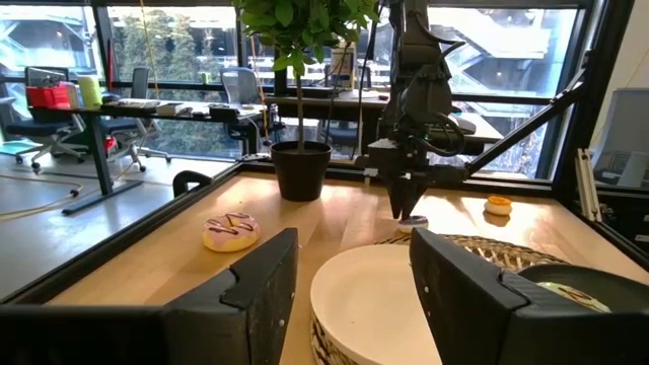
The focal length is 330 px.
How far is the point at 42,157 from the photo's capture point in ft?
10.928

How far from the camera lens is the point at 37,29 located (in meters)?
3.235

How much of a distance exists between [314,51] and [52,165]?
385.0 centimetres

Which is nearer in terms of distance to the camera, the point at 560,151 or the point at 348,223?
the point at 348,223

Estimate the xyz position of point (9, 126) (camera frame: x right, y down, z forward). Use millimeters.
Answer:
(-2878, -543, 2945)

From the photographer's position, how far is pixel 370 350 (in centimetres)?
27.6

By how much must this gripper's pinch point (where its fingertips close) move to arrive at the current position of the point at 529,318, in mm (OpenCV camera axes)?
(24, 3, -55)

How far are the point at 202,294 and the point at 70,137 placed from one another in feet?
12.285

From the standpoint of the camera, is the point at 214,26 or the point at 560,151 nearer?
the point at 560,151

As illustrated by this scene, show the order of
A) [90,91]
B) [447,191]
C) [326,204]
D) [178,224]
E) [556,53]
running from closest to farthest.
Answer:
1. [178,224]
2. [326,204]
3. [447,191]
4. [90,91]
5. [556,53]

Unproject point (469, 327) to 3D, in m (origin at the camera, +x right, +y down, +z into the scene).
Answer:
(0.031, 0.031, 0.072)

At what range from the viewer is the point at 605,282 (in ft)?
1.155

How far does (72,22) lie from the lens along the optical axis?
3.215 metres

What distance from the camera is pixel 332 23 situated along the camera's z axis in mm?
477

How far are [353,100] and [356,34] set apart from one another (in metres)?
0.535

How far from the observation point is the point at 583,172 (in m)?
0.606

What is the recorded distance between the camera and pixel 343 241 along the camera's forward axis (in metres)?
0.468

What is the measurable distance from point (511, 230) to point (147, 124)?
3623mm

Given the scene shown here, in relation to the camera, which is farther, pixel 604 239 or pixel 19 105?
pixel 19 105

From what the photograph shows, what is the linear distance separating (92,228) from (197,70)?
178.4cm

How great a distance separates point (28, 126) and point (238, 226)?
11.723ft

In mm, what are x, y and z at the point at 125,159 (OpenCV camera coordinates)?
(-2105, -276, 3391)

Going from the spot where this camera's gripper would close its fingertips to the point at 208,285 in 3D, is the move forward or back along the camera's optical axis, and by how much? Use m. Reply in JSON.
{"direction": "back", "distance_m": 0.044}

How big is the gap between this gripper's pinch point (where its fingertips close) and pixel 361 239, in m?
0.374

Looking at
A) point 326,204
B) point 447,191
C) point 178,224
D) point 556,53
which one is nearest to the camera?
point 178,224

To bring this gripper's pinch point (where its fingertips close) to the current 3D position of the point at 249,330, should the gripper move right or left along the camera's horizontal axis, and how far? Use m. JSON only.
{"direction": "left", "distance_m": 0.024}

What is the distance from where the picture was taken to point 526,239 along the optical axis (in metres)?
0.495
